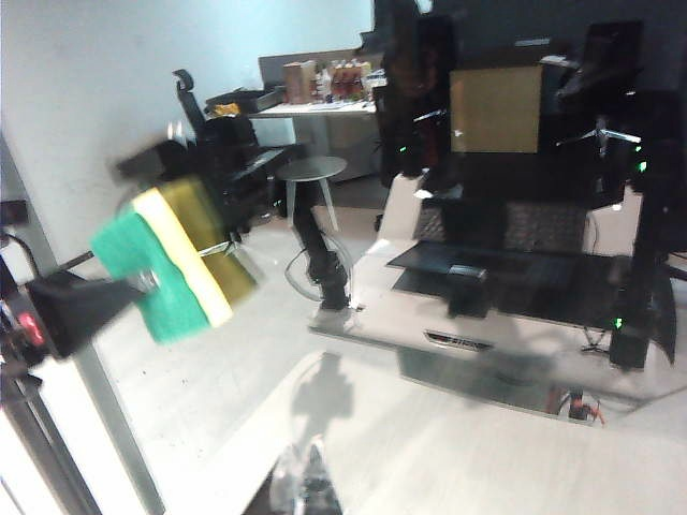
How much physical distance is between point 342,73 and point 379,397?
3.378m

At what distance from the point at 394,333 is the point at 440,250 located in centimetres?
32.6

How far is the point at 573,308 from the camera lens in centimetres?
102.8

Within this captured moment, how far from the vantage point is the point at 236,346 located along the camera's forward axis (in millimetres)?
2363

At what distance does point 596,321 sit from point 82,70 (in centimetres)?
344.3

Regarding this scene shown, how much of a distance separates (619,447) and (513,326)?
1.007 ft

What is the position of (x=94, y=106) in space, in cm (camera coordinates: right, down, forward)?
(-172.0, -100.8, 331.4)

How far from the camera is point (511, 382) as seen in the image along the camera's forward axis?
3.030ft

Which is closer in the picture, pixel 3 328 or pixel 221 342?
pixel 3 328

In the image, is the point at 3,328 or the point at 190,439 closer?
the point at 3,328

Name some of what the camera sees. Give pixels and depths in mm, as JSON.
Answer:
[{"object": "sponge", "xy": [170, 265], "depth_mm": 366}]

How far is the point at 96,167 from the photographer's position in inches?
133.90

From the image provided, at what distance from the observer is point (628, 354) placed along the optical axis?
0.873 meters

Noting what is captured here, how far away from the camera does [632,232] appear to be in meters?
1.177

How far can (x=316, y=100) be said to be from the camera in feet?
12.827

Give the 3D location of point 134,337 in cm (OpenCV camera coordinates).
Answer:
(-111.3, 42.3, 253.8)

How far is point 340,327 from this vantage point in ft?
3.610

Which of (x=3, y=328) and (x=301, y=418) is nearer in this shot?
(x=3, y=328)
